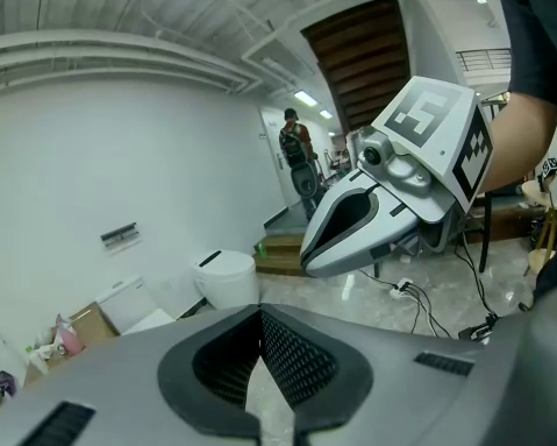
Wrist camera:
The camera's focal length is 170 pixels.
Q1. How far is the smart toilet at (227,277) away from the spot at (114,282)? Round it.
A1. approximately 37 inches

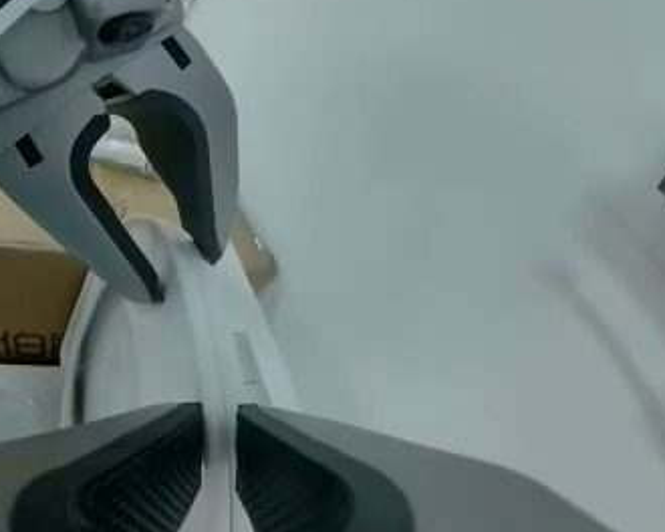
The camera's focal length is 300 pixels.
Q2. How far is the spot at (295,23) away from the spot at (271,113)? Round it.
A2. approximately 7 inches

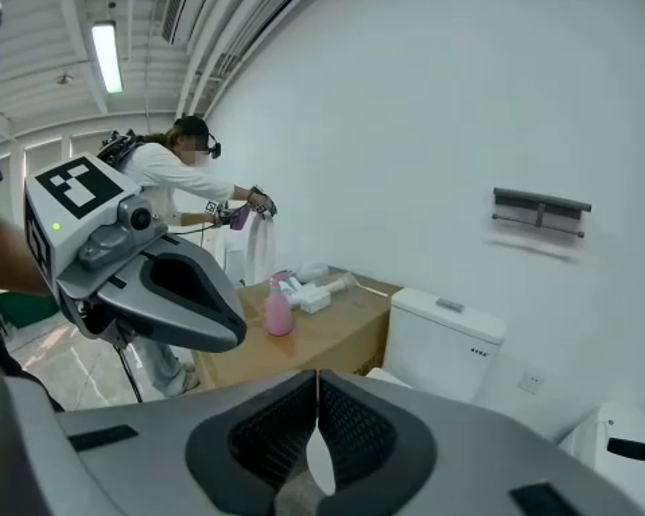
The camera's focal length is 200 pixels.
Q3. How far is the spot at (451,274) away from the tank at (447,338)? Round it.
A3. approximately 12 inches

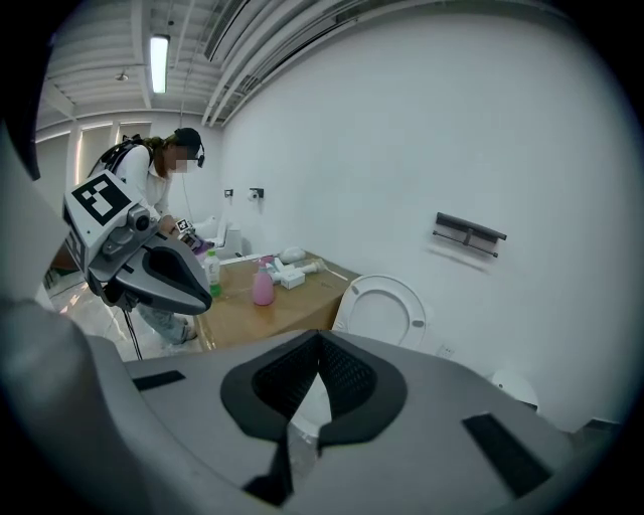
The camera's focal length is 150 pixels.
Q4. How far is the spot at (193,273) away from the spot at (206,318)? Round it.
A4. approximately 17 inches

